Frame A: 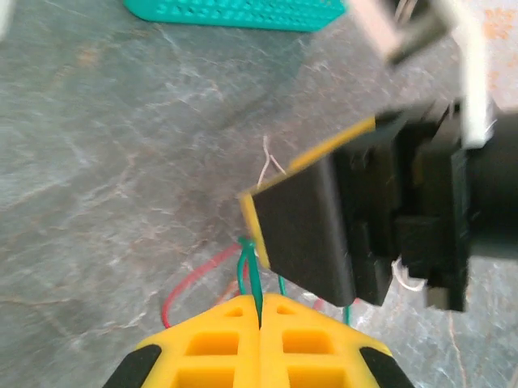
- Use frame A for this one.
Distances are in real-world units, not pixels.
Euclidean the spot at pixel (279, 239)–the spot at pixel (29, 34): 7.5 inches
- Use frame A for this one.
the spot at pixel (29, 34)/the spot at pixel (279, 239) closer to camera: the spot at pixel (279, 239)
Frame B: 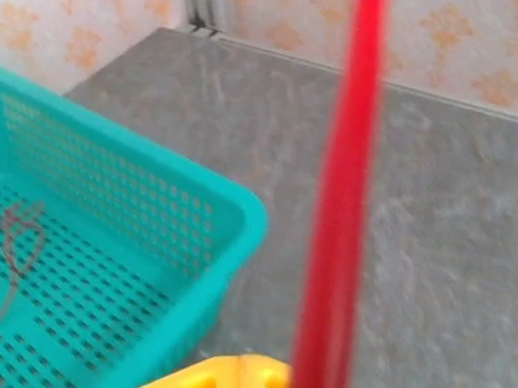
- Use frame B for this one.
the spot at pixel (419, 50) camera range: 25.5 inches
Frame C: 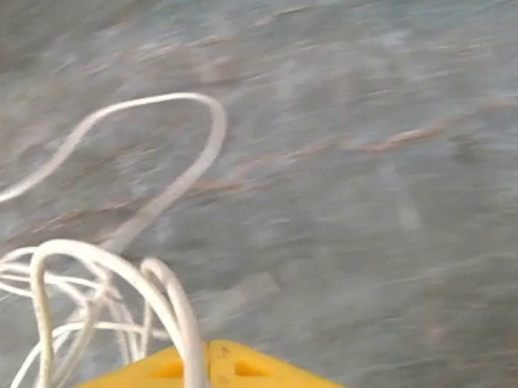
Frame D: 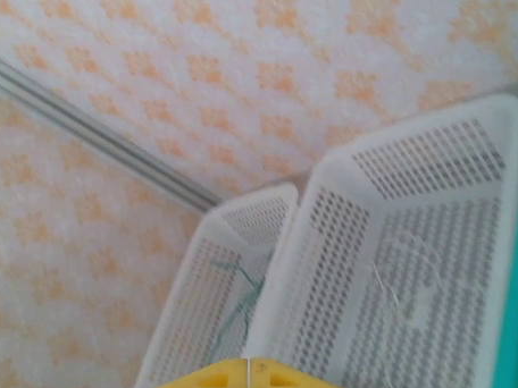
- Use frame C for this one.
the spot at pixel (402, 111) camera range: 6.4 inches
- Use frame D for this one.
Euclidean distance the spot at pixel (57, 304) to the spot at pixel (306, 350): 16.1 inches
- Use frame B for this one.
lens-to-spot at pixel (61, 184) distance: 18.5 inches
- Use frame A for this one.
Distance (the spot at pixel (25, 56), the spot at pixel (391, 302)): 11.5 inches
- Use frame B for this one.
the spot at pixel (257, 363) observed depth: 3.4 inches
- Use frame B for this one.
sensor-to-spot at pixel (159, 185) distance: 14.9 inches
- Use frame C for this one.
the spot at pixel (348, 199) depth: 6.4 inches
